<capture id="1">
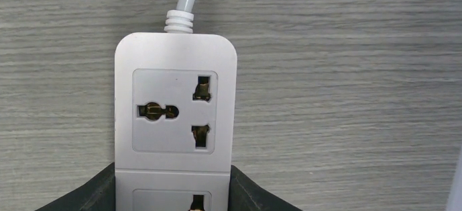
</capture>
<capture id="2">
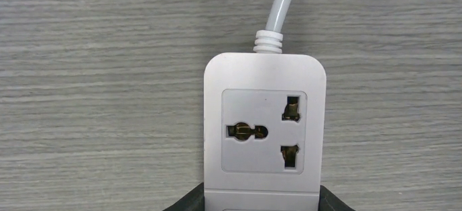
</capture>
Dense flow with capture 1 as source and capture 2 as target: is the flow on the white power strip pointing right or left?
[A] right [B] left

A

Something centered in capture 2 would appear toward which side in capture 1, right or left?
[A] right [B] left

B

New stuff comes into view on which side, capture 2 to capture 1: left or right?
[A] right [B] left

A

